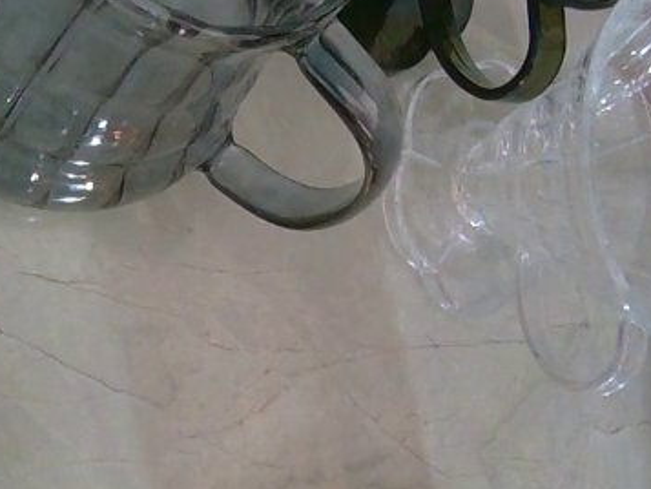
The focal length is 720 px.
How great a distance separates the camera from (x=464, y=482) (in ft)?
0.908

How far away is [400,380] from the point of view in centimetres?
26.1

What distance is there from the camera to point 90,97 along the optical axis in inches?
5.41

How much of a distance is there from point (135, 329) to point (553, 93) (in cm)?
13.7

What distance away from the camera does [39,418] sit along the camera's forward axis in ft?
0.592

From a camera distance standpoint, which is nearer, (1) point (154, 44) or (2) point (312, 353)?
(1) point (154, 44)

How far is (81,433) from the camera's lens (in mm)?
187

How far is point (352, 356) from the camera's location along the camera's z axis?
24.8 cm

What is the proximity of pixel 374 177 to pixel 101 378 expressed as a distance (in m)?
0.095

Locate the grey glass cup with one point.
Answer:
[66,17]

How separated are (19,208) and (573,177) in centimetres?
14.7

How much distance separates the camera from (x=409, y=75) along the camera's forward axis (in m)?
0.273

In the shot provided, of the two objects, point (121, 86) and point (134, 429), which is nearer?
point (121, 86)

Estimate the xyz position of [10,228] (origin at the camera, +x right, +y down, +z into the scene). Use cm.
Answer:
(-8.3, -0.4, 18.1)

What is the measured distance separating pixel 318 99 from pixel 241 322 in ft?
0.268

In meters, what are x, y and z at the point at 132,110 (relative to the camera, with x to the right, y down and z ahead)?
(-0.040, -0.027, 0.145)

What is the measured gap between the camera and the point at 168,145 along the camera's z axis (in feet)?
0.547

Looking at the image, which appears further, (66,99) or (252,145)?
(252,145)
